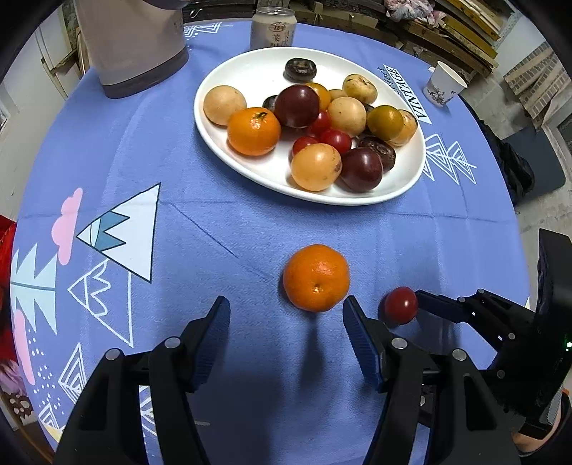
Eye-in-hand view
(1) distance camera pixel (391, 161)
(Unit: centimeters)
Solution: about 19.2 cm
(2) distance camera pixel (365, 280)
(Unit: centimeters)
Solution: about 18.5 cm
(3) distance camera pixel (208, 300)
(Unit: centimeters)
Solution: about 16.2 cm
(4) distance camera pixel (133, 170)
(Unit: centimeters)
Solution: about 17.9 cm
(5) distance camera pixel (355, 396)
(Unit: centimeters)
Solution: about 15.6 cm
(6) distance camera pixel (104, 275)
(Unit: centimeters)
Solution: about 15.1 cm
